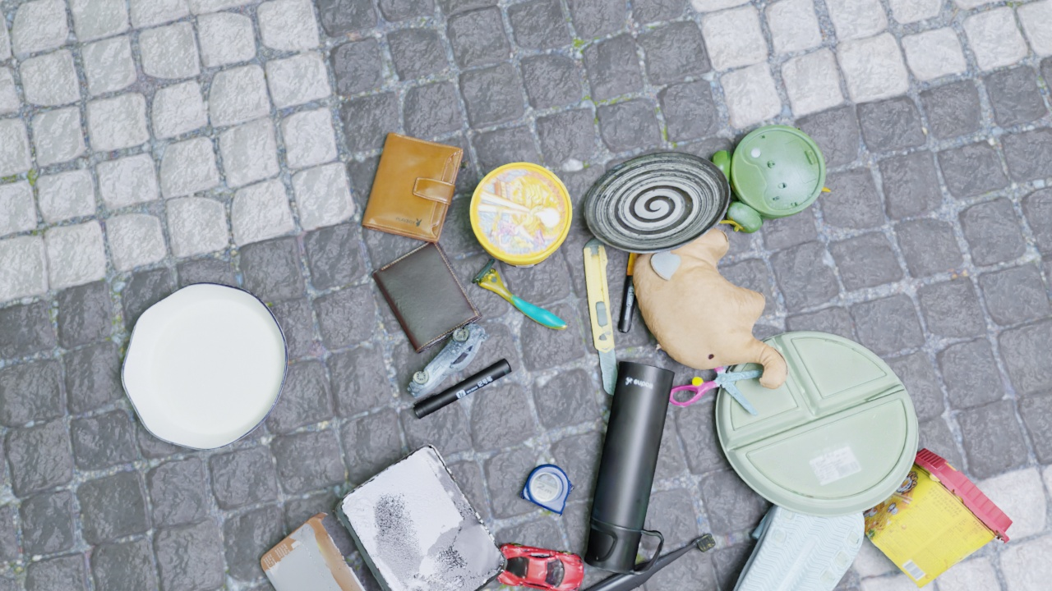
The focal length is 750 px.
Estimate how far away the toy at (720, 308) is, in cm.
91.1
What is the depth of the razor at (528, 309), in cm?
95.4
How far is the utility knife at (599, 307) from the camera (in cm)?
95.9
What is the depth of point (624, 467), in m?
0.869
